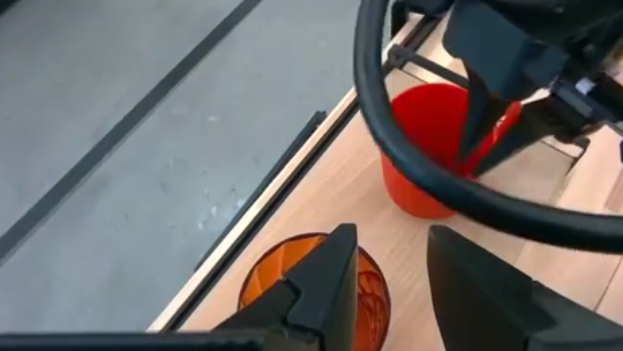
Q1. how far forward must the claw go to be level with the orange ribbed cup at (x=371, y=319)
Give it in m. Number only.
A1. 0.119

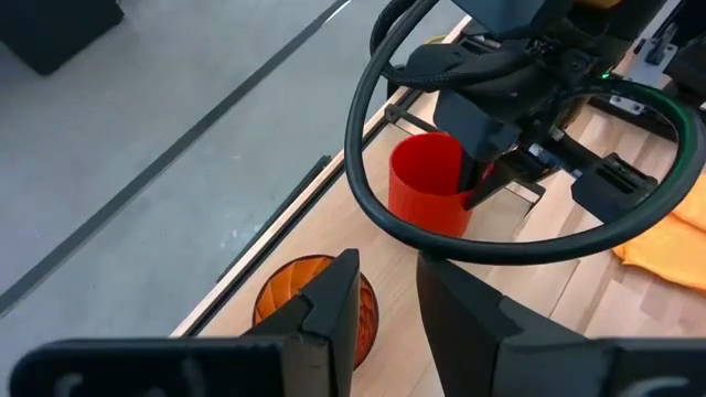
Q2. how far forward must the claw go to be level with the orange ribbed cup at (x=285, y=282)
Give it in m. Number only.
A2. 0.136

